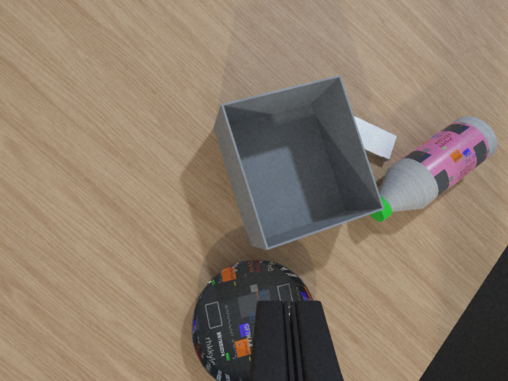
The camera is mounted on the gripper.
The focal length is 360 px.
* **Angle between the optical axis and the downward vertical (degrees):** 13 deg
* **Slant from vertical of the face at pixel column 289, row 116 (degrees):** 90 deg
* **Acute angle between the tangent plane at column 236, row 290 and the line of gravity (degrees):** 90 deg
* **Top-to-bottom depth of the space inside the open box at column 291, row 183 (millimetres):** 84 millimeters
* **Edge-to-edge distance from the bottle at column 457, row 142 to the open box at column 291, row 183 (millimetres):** 15 millimeters
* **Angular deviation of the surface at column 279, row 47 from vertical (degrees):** 90 deg
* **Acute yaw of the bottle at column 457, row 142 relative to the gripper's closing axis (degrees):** 34 deg
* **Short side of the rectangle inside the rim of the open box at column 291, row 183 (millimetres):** 126 millimeters
